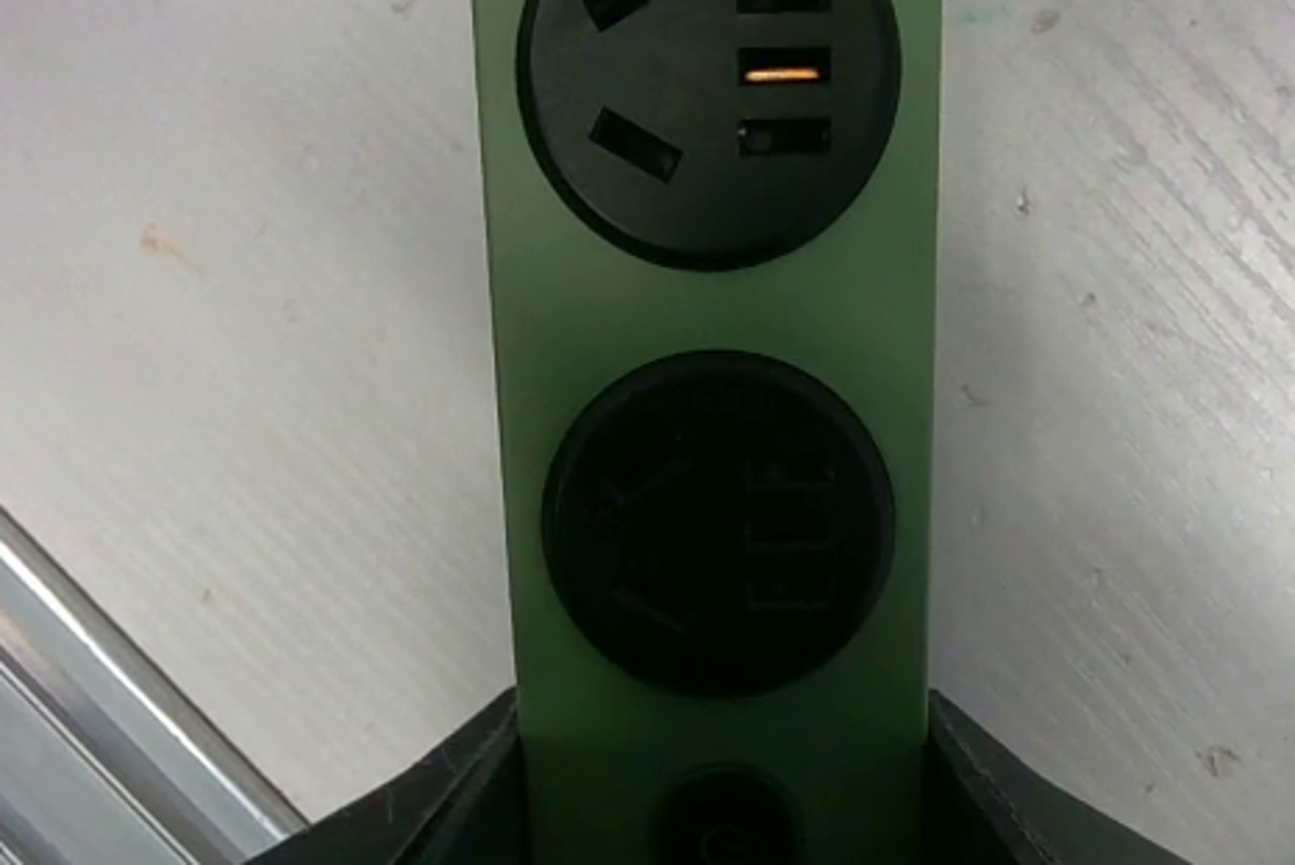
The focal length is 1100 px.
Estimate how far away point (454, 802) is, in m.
0.10
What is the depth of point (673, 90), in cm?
10.2
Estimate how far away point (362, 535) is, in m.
0.16
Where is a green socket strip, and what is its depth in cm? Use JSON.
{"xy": [676, 59], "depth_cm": 10.1}
